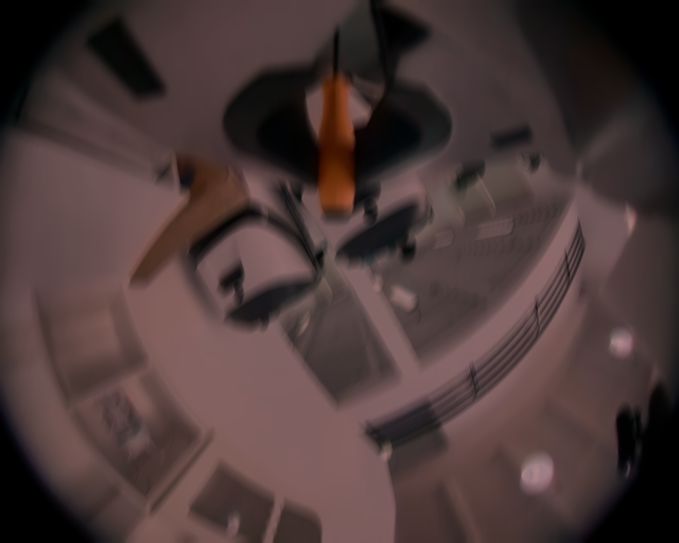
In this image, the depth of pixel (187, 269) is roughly 75.2cm.
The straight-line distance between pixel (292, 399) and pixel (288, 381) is 14.4cm.
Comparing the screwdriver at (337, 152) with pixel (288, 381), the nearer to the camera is the screwdriver at (337, 152).
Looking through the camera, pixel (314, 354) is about 346.5cm away.
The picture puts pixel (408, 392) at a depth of 140.1cm.
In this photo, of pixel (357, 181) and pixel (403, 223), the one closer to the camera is pixel (357, 181).
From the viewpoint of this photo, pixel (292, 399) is 96.9cm away.
